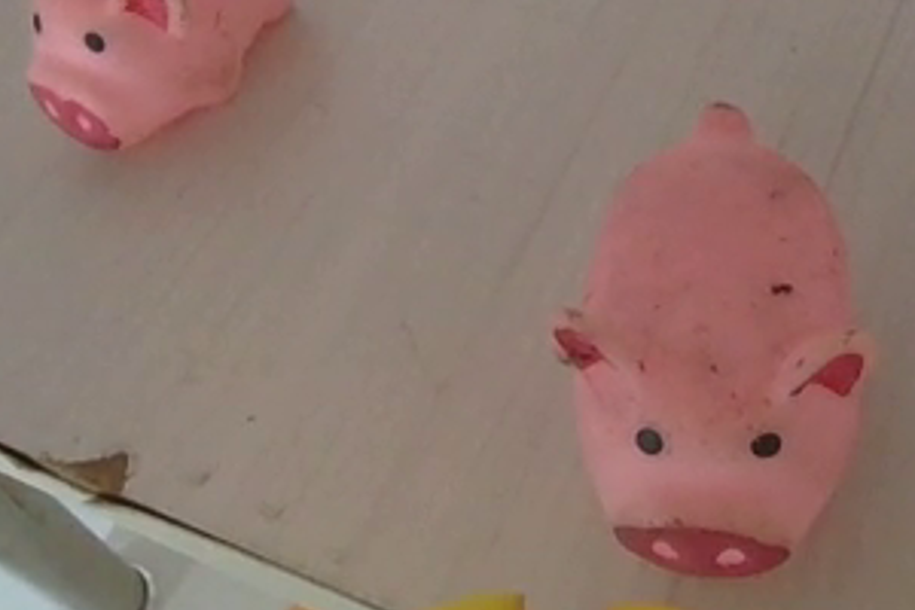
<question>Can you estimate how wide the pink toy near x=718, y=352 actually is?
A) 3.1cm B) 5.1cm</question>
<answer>A) 3.1cm</answer>
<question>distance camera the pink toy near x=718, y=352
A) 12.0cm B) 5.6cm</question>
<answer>A) 12.0cm</answer>
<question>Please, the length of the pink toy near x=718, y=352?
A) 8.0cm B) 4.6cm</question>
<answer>B) 4.6cm</answer>
